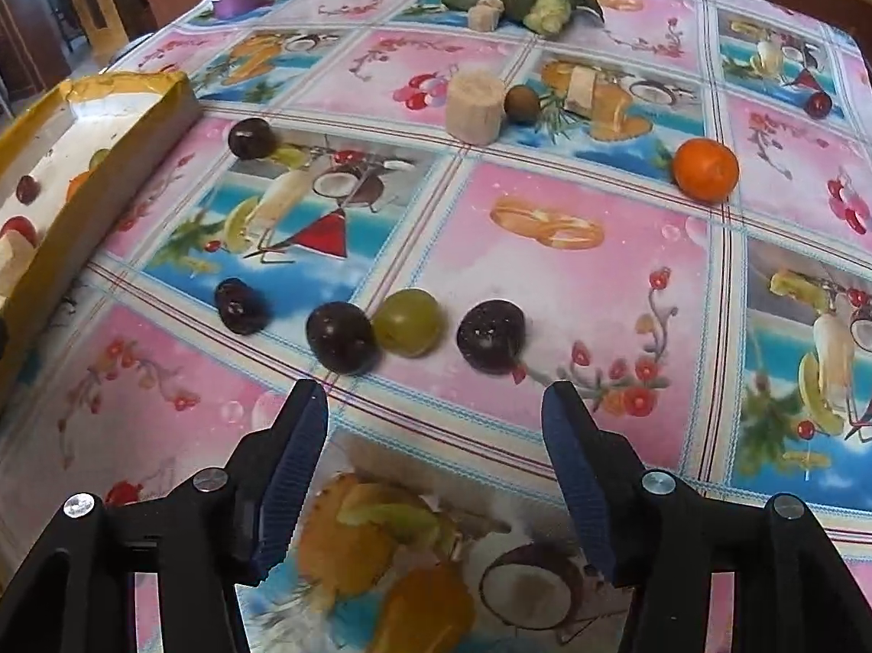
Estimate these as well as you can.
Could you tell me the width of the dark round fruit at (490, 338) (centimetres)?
2.3 centimetres or so.
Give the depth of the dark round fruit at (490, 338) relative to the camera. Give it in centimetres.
Close to 15.8 centimetres.
